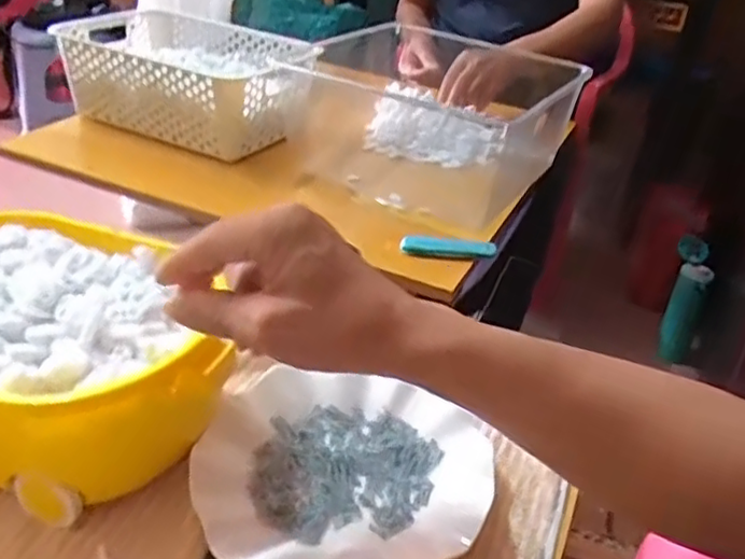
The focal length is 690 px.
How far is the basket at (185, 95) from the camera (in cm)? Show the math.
Opposite edges: (48, 31), (290, 92)
Real size ≈ 33.9 cm
Apparent size = √((290 - 48)² + (92 - 31)²) = 250 px
Depth = focal length × real size / apparent size = 690 × 33.9 / 250 = 93.6 cm
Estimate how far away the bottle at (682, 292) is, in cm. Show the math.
Opposite edges: (699, 237), (670, 364)
Real size ≈ 27.0 cm
Apparent size = √((699 - 670)² + (364 - 237)²) = 130 px
Depth = focal length × real size / apparent size = 690 × 27.0 / 130 = 143.3 cm
